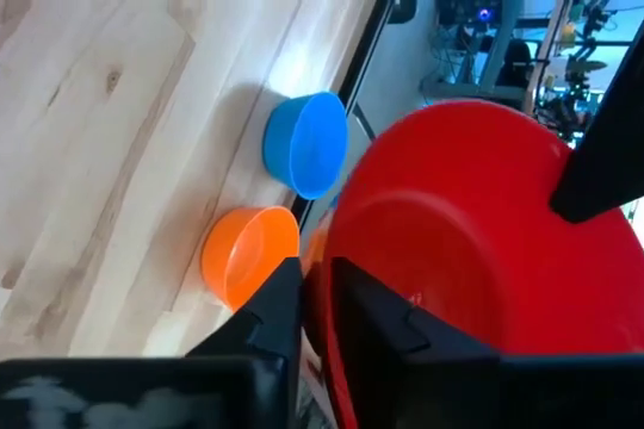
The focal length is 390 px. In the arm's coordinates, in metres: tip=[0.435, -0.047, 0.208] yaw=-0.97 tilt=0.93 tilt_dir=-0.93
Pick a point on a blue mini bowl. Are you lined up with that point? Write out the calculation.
Blue mini bowl: pixel (304, 174)
Spot straight below the gripper: (14, 172)
Error right in the image ≈ 0.289 m
Error up in the image ≈ -0.054 m
Image right, in the arm's axes = (cos(yaw), sin(yaw)) = (cos(-0.97), sin(-0.97)) = (0.565, -0.825)
Image up, in the arm's axes = (-sin(yaw), cos(yaw)) = (0.825, 0.565)
Move = error right × image right + error up × image up = 0.289 × (0.565, -0.825) + (-0.054) × (0.825, 0.565) = (0.119, -0.269) m
Target = tip + move = (0.435, -0.047) + (0.119, -0.269) = (0.554, -0.316) m
Length of the move = √(0.119² + (-0.269)²) = 0.294 m
Lined up (within 0.02 m)? 0.294 ≥ 0.02, so no
